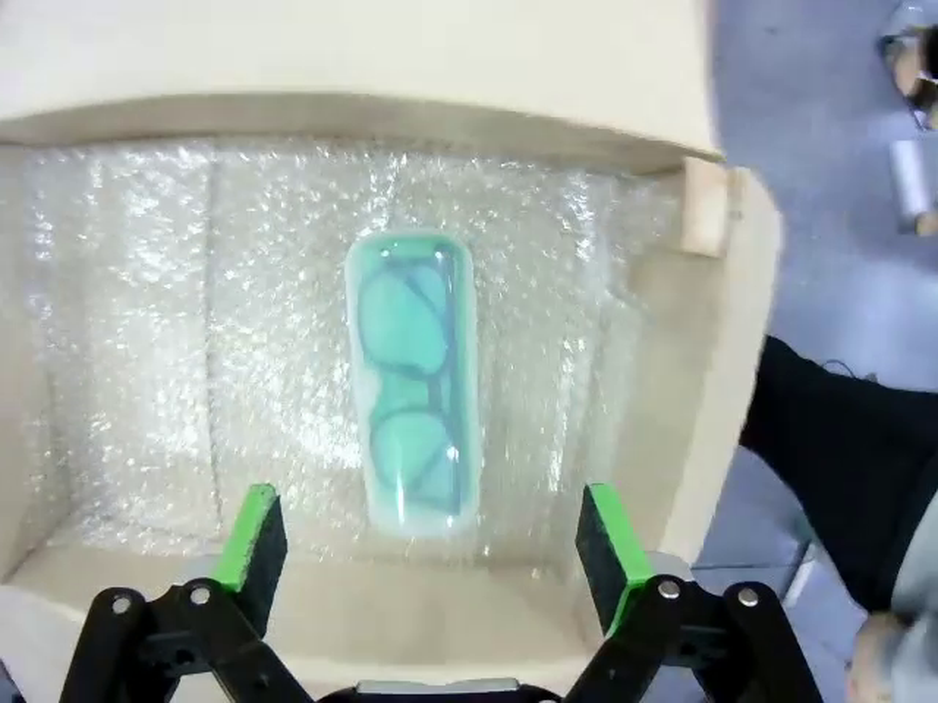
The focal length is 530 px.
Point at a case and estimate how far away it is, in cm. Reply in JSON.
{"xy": [414, 378], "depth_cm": 25.9}
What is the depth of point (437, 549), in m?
0.311
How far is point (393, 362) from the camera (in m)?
0.259
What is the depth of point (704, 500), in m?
0.247
